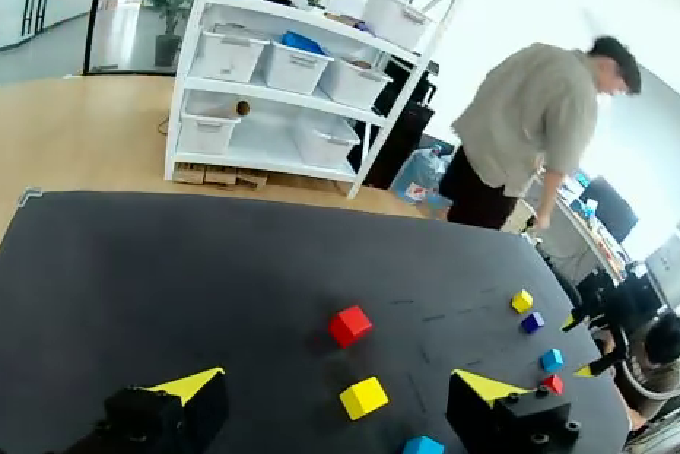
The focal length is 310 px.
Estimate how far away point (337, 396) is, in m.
0.289
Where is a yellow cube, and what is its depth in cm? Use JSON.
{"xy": [362, 397], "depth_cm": 26.6}
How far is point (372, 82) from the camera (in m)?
1.379
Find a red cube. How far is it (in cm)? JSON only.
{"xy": [349, 324], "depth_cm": 31.8}
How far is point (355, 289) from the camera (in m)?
0.396
